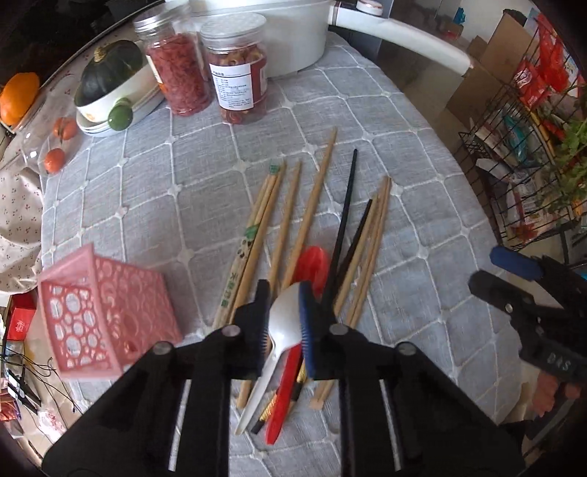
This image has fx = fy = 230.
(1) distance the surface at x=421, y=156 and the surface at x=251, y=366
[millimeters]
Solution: About 273 mm apart.
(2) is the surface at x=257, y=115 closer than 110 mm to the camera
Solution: No
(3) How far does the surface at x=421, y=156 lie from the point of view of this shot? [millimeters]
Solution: Roughly 225 mm.
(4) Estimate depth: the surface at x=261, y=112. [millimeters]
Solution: About 229 mm from the camera.
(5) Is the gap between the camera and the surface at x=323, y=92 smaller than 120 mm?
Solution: No
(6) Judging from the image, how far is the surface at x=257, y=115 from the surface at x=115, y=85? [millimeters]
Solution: Approximately 195 mm.
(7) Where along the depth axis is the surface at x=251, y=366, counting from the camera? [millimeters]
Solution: 67 mm or so.
